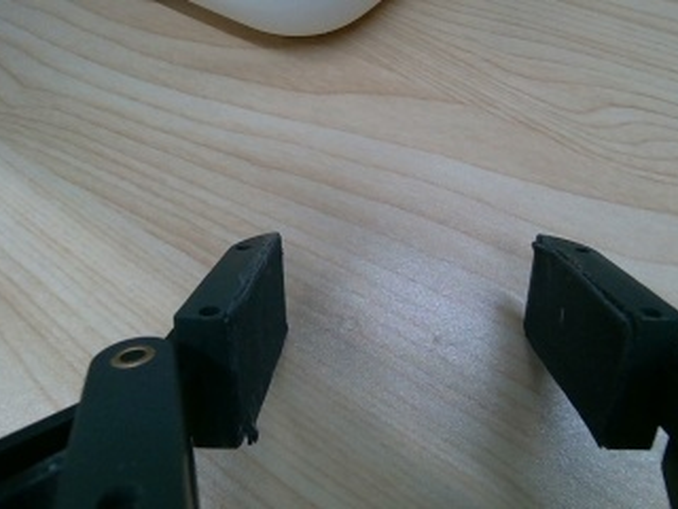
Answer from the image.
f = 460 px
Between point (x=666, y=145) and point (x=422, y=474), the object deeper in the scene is point (x=666, y=145).
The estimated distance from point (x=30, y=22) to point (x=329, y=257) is 14.4 cm.
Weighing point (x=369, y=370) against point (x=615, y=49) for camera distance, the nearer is point (x=369, y=370).
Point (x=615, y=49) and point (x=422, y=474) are 14.8 cm apart.
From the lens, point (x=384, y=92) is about 14.3 cm away.
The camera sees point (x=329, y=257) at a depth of 11.6 cm.
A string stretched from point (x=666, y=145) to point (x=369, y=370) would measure 10.9 cm.
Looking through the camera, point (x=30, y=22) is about 16.9 cm away.
